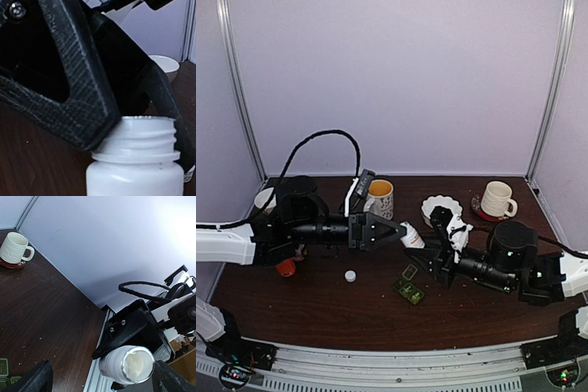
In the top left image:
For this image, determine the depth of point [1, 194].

Roughly 388mm.

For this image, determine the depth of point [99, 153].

Roughly 77mm.

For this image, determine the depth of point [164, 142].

Roughly 72mm.

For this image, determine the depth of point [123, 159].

Roughly 70mm.

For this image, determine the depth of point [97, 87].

Roughly 76mm.

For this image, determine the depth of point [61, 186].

Roughly 408mm.

